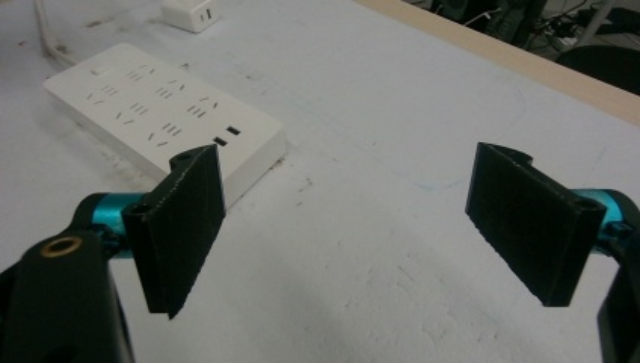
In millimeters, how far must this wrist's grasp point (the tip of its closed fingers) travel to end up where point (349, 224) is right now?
122

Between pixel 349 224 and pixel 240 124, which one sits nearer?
pixel 349 224

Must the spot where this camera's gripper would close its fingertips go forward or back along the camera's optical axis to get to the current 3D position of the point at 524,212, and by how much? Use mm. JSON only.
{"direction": "back", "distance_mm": 26}

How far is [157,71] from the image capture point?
11.77 inches

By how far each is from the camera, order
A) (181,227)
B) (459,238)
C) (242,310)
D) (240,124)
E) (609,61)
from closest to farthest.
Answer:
(181,227)
(242,310)
(459,238)
(240,124)
(609,61)

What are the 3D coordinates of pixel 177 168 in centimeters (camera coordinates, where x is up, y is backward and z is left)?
(0.3, -9.1, 3.9)

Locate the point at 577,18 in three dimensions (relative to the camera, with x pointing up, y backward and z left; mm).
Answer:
(801, -1613, -1276)

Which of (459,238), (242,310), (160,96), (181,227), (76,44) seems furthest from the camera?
(76,44)

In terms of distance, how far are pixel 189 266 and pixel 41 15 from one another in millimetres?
520

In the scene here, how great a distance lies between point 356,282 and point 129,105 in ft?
0.756

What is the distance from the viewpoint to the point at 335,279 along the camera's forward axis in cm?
20.7

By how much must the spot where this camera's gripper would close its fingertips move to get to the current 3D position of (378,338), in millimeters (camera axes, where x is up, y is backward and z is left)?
(-82, -73, -24)

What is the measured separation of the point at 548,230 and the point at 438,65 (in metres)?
0.312

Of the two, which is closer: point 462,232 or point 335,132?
point 462,232

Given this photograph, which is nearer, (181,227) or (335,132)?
(181,227)

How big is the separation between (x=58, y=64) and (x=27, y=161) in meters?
0.149

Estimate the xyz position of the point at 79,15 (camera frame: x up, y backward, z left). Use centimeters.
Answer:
(21.6, -42.7, 31.5)

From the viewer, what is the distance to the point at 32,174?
263 millimetres

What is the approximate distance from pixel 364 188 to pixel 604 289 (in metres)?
0.162

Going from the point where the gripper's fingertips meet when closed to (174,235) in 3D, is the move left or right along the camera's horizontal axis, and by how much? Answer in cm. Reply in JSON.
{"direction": "left", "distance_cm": 4.4}

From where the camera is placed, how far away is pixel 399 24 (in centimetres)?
40.6

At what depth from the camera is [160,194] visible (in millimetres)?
78

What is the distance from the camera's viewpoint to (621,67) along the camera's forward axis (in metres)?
0.745

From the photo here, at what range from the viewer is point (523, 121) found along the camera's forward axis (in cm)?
29.4

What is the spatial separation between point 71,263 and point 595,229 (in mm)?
108

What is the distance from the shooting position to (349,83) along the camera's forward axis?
0.332 m

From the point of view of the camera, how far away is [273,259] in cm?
21.5
